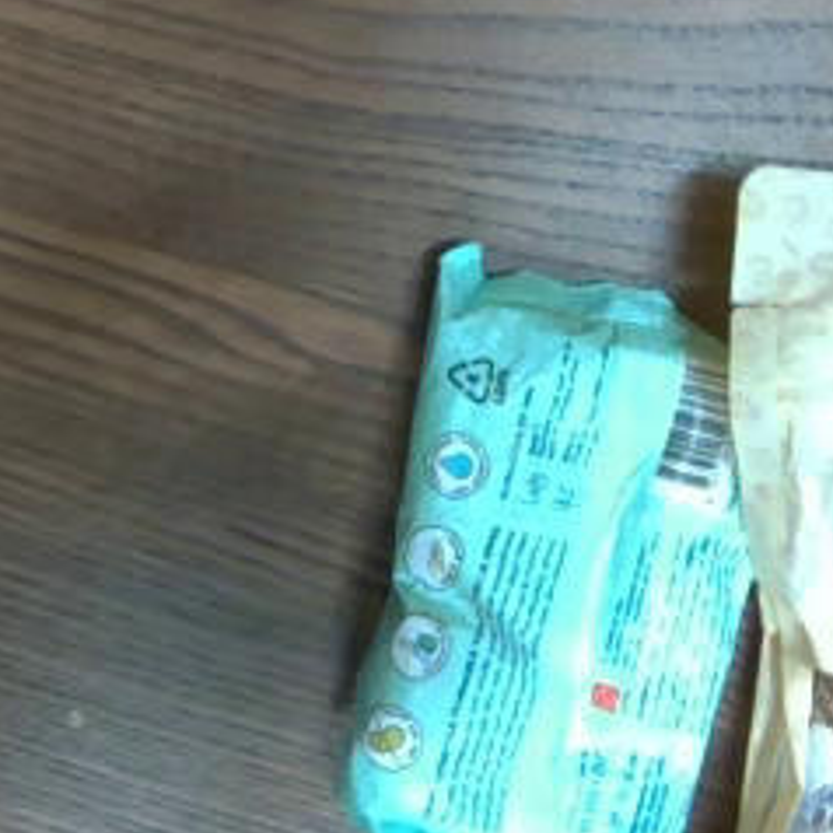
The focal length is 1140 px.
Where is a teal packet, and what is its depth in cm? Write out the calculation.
Location: (551, 656)
Endpoints: (396, 547), (736, 613)
Apparent span = √((736 - 396)² + (613 - 547)²) = 346 px
True span ≈ 7.0 cm
Depth = focal length × true span / apparent span = 1140 × 7.0 / 346 = 23.1 cm
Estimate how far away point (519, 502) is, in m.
0.225
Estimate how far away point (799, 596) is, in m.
0.225
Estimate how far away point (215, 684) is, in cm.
26.0
